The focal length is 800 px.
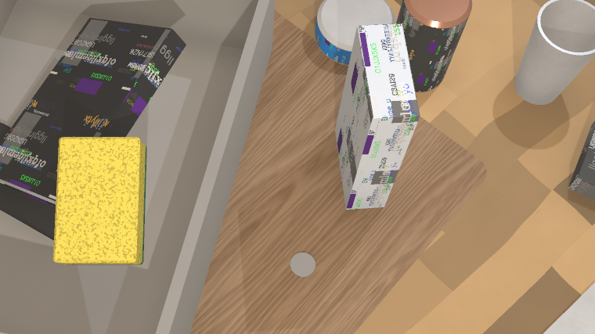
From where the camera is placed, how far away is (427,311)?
0.761 meters

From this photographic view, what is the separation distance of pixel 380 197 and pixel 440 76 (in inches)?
6.27

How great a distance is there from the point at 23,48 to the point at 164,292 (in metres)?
0.321

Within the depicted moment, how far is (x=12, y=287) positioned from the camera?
2.432ft

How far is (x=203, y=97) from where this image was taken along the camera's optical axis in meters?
0.848

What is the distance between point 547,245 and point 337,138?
0.233 metres

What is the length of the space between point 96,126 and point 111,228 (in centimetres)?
10.6

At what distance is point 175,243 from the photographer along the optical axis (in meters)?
0.772

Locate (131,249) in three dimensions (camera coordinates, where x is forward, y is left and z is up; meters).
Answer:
(0.656, 0.136, -0.068)

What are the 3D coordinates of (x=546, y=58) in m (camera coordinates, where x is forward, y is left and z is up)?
(0.797, -0.244, 0.107)

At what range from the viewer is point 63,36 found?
2.861 feet

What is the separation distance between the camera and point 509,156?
2.767 ft

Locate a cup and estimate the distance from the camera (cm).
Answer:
(553,62), 79.4 cm

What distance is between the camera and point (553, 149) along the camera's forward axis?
85.0cm

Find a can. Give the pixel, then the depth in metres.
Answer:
[433, 26], 0.765 metres

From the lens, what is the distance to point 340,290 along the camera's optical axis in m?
0.764

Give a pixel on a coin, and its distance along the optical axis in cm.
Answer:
[302,264], 77.1 cm
